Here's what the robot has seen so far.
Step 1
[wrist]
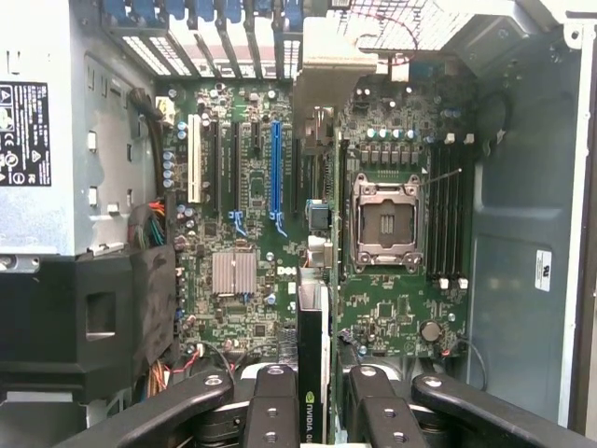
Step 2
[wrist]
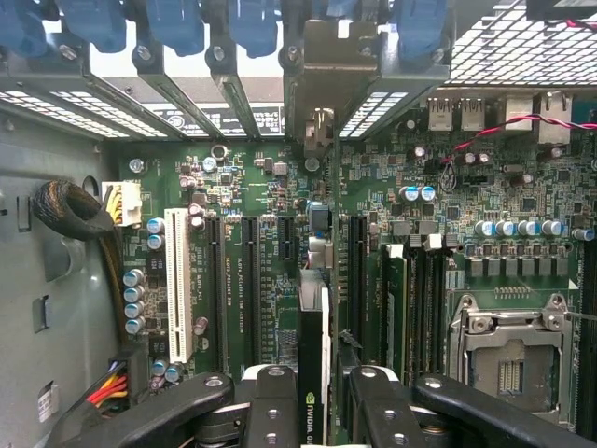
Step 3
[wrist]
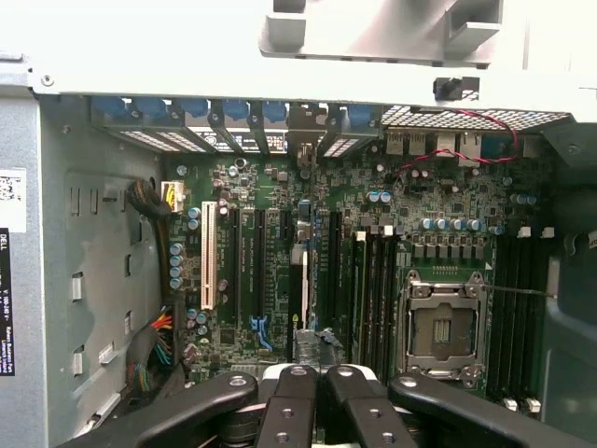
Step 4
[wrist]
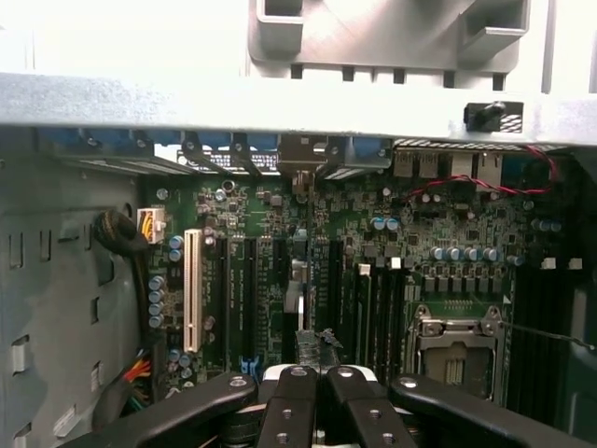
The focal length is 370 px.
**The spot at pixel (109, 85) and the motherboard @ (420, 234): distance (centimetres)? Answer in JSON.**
{"result_cm": 22.4}

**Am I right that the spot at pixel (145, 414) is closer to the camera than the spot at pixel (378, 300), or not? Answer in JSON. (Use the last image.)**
{"result": true}

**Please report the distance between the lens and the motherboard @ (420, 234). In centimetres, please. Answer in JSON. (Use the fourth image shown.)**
{"result_cm": 27.2}

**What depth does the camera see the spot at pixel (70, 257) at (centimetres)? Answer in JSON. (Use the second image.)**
{"result_cm": 16.7}

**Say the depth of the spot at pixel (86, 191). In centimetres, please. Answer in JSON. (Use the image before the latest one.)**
{"result_cm": 18.9}

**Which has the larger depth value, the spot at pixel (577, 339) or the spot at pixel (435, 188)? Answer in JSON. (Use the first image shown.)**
{"result": "spot at pixel (435, 188)"}

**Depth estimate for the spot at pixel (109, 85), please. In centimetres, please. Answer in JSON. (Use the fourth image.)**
{"result_cm": 11.2}

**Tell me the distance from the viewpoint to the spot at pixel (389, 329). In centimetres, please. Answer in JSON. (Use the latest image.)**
{"result_cm": 27.3}

